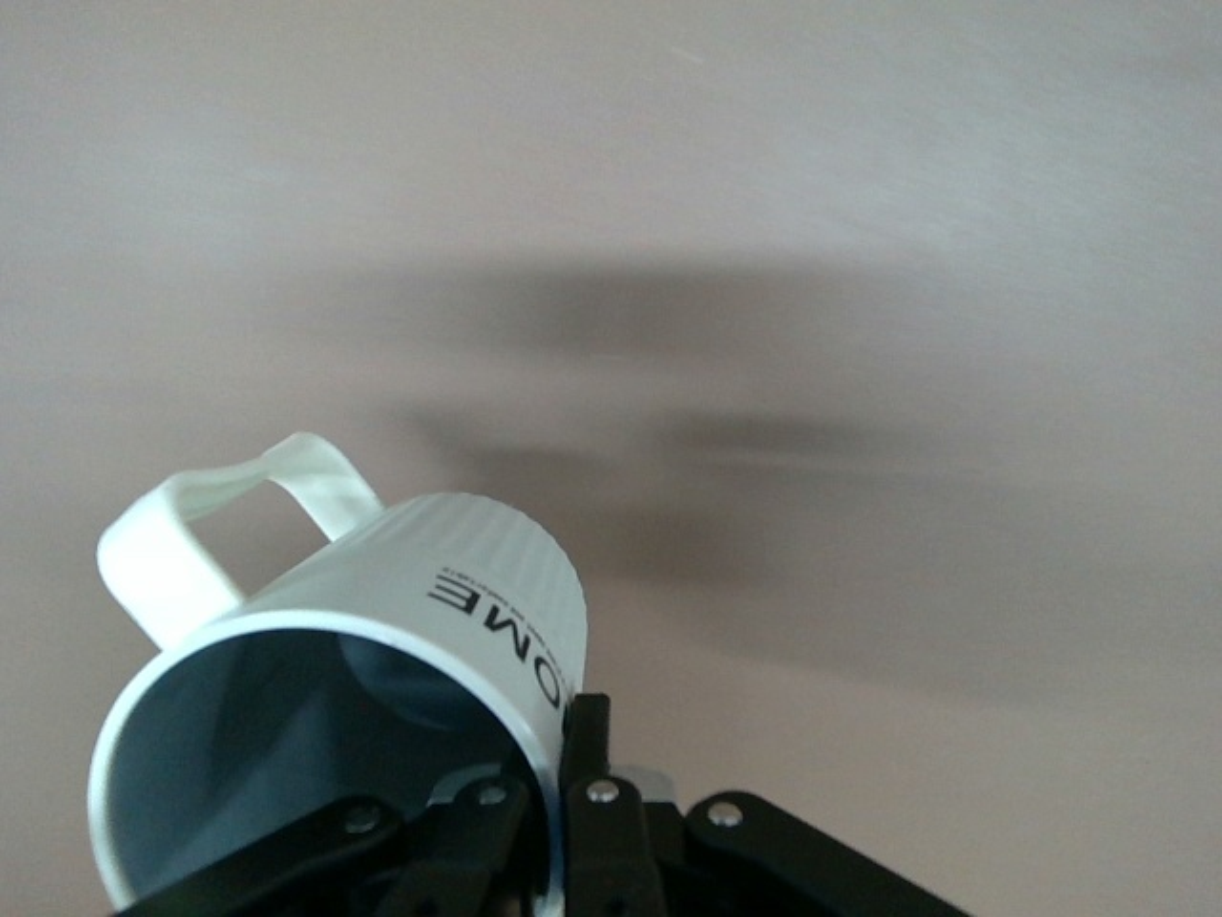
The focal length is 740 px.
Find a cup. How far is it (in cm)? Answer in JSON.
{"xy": [281, 702], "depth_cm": 17.8}
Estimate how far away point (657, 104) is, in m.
0.243
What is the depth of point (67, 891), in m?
0.433
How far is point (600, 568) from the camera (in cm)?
29.5
